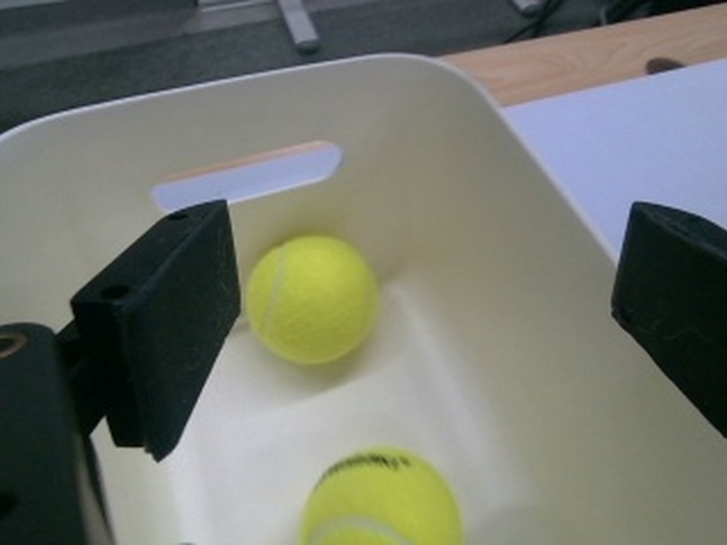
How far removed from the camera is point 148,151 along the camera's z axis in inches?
7.58

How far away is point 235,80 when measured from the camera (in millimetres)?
184

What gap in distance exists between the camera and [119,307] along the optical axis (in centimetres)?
6.9

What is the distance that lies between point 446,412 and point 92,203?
7.55 inches

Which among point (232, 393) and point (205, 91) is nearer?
point (205, 91)

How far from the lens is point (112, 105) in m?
0.175

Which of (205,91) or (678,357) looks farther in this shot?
(205,91)

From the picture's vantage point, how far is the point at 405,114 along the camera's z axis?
0.692ft

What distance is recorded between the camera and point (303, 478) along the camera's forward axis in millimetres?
245

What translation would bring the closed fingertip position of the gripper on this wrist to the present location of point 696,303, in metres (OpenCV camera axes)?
(0.043, 0.010, -0.030)

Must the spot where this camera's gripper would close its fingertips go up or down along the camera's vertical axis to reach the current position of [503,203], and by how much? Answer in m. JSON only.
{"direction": "up", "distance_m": 0.022}

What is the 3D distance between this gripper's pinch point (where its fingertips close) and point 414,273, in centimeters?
18.5

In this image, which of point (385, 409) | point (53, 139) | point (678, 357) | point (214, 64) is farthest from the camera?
point (214, 64)

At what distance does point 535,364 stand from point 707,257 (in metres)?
0.139

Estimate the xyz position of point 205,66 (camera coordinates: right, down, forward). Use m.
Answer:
(-0.457, -0.599, 1.463)

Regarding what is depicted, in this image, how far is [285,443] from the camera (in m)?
0.253

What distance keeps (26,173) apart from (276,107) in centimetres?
8.9

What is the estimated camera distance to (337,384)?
0.269 meters

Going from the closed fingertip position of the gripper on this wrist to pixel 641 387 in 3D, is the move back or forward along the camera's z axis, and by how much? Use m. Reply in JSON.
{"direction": "forward", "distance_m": 0.042}

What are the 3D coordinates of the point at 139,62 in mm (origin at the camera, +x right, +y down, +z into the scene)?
(-644, -608, 1462)

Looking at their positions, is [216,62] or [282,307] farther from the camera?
[216,62]

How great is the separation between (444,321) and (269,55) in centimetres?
144.1

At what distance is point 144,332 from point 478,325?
0.195 metres

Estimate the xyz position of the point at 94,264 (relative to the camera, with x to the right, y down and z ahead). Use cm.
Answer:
(-11.1, -0.3, 21.1)

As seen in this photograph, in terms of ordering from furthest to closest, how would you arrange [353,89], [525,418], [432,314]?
1. [432,314]
2. [525,418]
3. [353,89]

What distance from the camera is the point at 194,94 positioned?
182 mm

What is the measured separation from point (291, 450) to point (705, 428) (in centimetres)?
18.5
